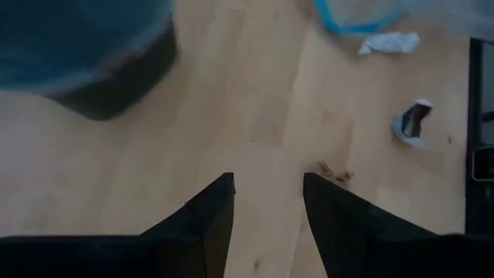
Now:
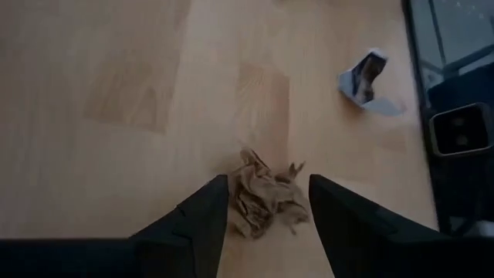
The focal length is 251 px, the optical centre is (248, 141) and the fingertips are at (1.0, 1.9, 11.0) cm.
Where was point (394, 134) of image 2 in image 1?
[435, 160]
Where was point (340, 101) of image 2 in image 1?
[391, 135]
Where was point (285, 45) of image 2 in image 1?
[354, 97]
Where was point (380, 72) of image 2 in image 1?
[425, 116]
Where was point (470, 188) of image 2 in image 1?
out of view
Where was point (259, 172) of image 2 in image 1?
[326, 173]
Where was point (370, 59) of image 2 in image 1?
[417, 107]
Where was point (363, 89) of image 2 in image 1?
[410, 127]
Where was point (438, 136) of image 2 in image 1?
[475, 165]
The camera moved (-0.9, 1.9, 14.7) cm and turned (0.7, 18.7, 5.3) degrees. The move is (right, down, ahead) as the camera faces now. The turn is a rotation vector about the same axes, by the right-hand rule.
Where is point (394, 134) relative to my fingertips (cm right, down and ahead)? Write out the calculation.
Match in image 1: (435, 160)
Lens distortion: small
Corrected for the turn = (435, 160) rotated by (-0.7, -18.7, -5.3) degrees = (331, 149)
Shift in x = 331 − 394 = -63 px
Pixels from centre = 331 − 248 = 83 px
Depth = (focal length × move right − pixels from centre × move ahead) ÷ shift = (251 × (-0.9) − 83 × 14.7) ÷ (-63) = (-225.9 − 1220.1) ÷ (-63) = -1446 ÷ (-63) = 23.0 cm
Right of the camera ≈ 13.6 cm
Down from the camera ≈ -0.6 cm
From the fingertips = (right, down, depth) − fingertips = (13.6, -0.6, 23.0) − (1.0, 1.9, 11.0) = (12.6, -2.5, 12.0) cm
Would the fingertips close on that exact spot? no
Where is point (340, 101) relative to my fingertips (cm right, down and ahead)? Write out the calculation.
Match in image 1: (391, 135)
Lens distortion: small
Corrected for the turn = (391, 135) rotated by (-0.7, -18.7, -5.3) degrees = (296, 130)
Shift in x = 296 − 340 = -44 px
Pixels from centre = 296 − 248 = 48 px
Depth = (focal length × move right − pixels from centre × move ahead) ÷ shift = (251 × (-0.9) − 48 × 14.7) ÷ (-44) = (-225.9 − 705.6) ÷ (-44) = -931.5 ÷ (-44) = 21.2 cm
Right of the camera = (x − centre x) × depth ÷ focal length = (340 − 248) × 21.2 ÷ 251 = 7.8 cm
Down from the camera = (y − centre y) × depth ÷ focal length = (101 − 141) × 21.2 ÷ 251 = -3.4 cm
From the fingertips = (right, down, depth) − fingertips = (7.8, -3.4, 21.2) − (1.0, 1.9, 11.0) = (6.8, -5.3, 10.2) cm
Would the fingertips close on that exact spot? no
